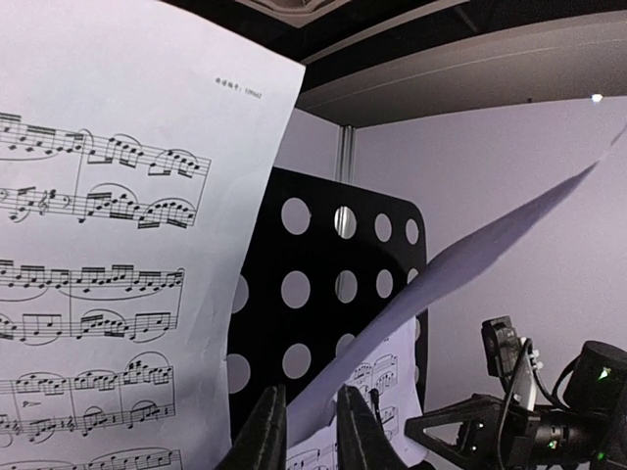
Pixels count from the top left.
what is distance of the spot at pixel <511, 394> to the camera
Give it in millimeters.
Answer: Roughly 218 millimeters.
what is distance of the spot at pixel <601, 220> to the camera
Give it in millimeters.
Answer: Roughly 385 millimeters.
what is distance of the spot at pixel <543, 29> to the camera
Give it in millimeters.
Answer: Roughly 1466 millimeters.
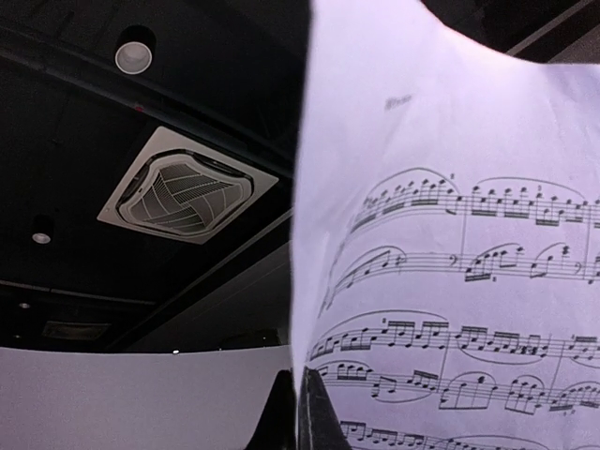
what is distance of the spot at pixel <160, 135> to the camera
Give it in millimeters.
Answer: Roughly 1537 millimeters.
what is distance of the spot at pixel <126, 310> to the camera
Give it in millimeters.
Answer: Roughly 3166 millimeters.
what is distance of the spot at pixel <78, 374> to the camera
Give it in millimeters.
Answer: Roughly 517 millimeters.
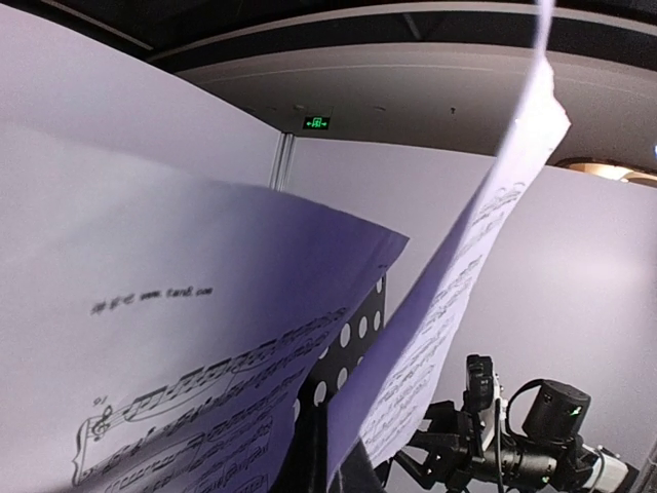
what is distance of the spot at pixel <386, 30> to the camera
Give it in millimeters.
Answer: Roughly 2075 millimeters.
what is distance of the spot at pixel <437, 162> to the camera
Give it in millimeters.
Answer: Roughly 711 millimeters.
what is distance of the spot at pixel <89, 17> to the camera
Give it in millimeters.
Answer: Roughly 2013 millimeters.
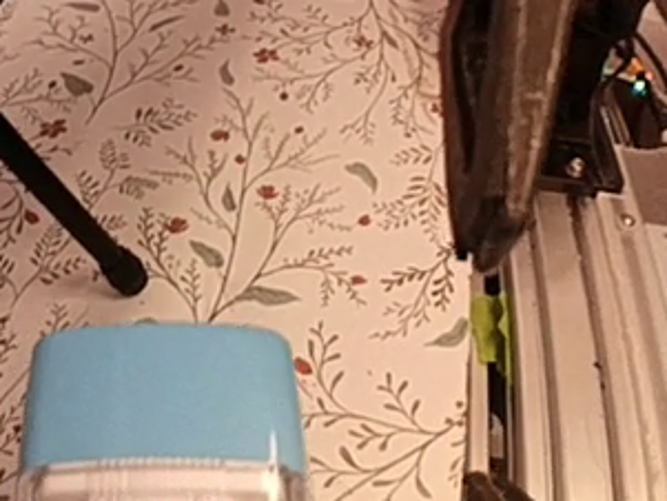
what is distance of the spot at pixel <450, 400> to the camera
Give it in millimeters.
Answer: Roughly 342 millimeters.
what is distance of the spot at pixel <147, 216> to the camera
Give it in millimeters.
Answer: Roughly 398 millimeters.
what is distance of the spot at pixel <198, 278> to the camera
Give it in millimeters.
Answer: Roughly 373 millimeters.
